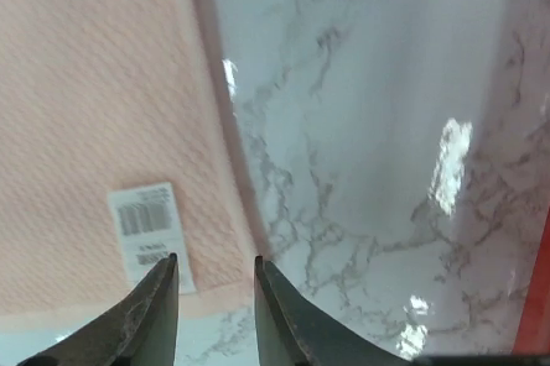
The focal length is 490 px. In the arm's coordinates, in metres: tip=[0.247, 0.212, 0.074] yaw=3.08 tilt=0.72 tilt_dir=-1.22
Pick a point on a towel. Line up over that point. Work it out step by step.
Towel: pixel (17, 68)
Where the gripper would land: (262, 223)
Gap right in the image: about -0.115 m
Gap up in the image: about 0.066 m
Image right, in the arm's axes = (cos(yaw), sin(yaw)) = (cos(3.08), sin(3.08)) = (-0.998, 0.062)
Image up, in the arm's axes = (-sin(yaw), cos(yaw)) = (-0.062, -0.998)
Move = gap right * image right + gap up * image up = -0.115 * (-0.998, 0.062) + 0.066 * (-0.062, -0.998) = (0.111, -0.073) m
Target = tip + move = (0.247, 0.212) + (0.111, -0.073) = (0.358, 0.139) m
Distance to move = sqrt(0.111^2 + (-0.073)^2) = 0.133 m
Lined up before the move (within 0.02 m)? 0.133 >= 0.02, so no
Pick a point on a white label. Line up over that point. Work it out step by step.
White label: pixel (144, 213)
Where the gripper would land: (262, 223)
Gap right in the image: about -0.055 m
Gap up in the image: about 0.001 m
Image right, in the arm's axes = (cos(yaw), sin(yaw)) = (cos(3.08), sin(3.08)) = (-0.998, 0.062)
Image up, in the arm's axes = (-sin(yaw), cos(yaw)) = (-0.062, -0.998)
Move = gap right * image right + gap up * image up = -0.055 * (-0.998, 0.062) + 0.001 * (-0.062, -0.998) = (0.055, -0.004) m
Target = tip + move = (0.247, 0.212) + (0.055, -0.004) = (0.302, 0.208) m
Distance to move = sqrt(0.055^2 + (-0.004)^2) = 0.055 m
Lined up before the move (within 0.02 m)? 0.055 >= 0.02, so no
